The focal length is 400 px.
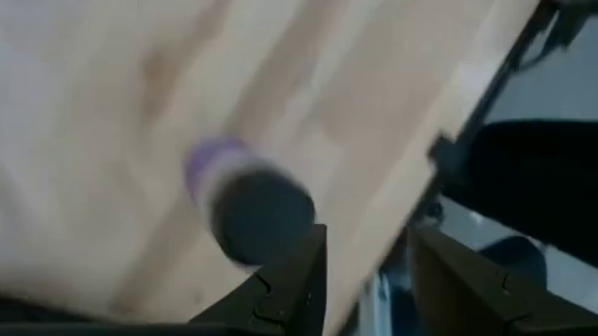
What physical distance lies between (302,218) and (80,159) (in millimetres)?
145

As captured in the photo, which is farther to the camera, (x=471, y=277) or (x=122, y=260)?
(x=122, y=260)

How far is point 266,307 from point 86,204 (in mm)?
228

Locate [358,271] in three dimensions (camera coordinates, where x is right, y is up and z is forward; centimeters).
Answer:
(5.4, -9.3, 35.5)

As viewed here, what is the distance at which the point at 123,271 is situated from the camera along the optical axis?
0.894ft

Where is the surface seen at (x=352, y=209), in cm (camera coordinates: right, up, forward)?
(4.5, -3.5, 33.5)

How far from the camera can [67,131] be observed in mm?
239

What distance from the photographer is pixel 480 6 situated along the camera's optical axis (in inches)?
13.17

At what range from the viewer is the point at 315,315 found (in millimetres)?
82

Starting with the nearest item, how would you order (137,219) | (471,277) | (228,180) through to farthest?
(471,277) → (228,180) → (137,219)

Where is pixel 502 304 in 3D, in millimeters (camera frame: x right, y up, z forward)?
(32, -22, 61)

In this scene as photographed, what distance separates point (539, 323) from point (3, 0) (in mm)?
267

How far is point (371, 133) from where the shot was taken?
1.061 feet

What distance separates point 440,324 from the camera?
0.081 meters

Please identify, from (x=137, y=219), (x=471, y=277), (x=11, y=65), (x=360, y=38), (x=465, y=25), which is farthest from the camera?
(x=465, y=25)

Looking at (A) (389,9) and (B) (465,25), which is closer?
(A) (389,9)

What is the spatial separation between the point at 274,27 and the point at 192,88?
68 millimetres

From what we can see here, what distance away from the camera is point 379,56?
30.8 centimetres

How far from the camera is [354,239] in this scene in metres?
0.344

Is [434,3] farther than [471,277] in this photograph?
Yes

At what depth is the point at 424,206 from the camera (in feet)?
1.206

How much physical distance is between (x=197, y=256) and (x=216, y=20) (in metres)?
0.162

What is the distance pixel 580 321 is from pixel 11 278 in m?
0.290
